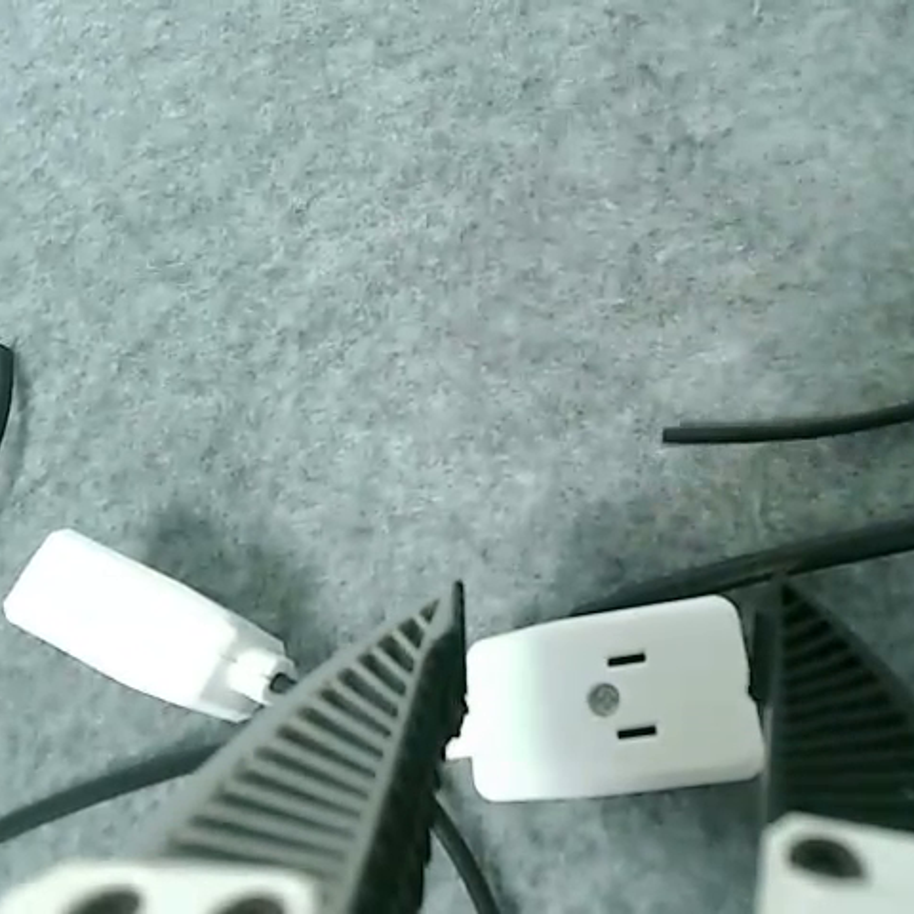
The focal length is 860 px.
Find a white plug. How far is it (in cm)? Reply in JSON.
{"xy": [132, 623], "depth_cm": 16.5}
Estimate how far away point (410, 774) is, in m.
0.093
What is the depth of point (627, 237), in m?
0.203
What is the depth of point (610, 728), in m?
0.142
